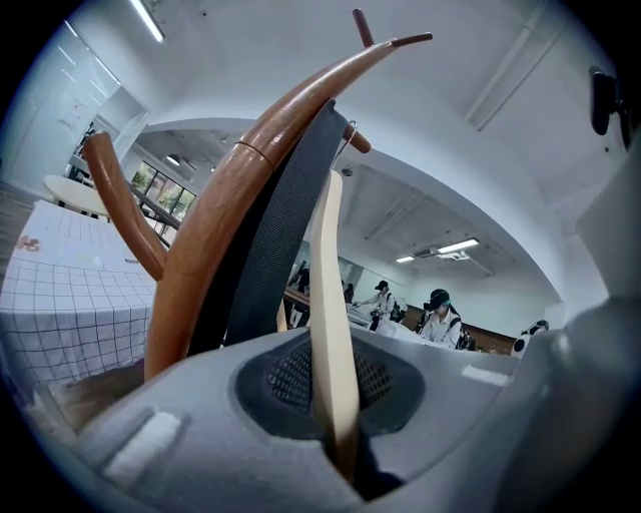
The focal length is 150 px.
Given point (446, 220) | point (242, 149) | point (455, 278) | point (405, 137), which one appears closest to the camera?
point (242, 149)

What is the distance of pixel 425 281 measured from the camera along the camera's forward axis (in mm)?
4506

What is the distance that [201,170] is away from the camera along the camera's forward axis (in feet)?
13.25

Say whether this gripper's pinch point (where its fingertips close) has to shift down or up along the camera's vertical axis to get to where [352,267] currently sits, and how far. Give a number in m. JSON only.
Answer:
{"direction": "down", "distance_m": 0.377}

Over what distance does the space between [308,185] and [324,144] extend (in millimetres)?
36

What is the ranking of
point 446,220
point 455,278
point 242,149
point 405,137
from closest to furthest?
point 242,149, point 405,137, point 446,220, point 455,278

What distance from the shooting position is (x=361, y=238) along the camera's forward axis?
208.85 inches

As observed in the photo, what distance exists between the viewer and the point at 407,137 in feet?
3.18

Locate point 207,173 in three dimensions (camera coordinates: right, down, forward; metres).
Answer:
(-3.968, -2.814, 4.154)

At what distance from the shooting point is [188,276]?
65mm

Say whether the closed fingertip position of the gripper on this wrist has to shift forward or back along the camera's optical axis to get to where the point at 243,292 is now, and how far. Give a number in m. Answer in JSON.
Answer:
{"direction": "back", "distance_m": 0.032}

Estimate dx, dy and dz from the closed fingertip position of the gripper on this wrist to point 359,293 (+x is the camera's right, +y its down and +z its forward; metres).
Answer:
(1.269, 1.276, 4.930)

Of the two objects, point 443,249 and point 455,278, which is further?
point 455,278

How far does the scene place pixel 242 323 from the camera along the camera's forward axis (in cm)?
9.7

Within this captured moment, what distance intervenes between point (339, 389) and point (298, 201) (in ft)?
0.37

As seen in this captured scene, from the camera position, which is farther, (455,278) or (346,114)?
(455,278)

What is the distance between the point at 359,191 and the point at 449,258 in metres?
2.84

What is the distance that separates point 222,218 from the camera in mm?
71

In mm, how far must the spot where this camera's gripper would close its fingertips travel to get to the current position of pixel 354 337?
26

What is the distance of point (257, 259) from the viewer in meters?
0.08

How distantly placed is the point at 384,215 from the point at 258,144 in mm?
4173

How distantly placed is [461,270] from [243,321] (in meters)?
5.28

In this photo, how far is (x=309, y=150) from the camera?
0.09 metres

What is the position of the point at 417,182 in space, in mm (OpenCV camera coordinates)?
(765, -578, 1033)

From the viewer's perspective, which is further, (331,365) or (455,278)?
(455,278)

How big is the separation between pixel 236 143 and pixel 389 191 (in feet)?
11.40

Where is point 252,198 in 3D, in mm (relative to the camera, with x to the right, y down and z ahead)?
(-39, -31, 78)
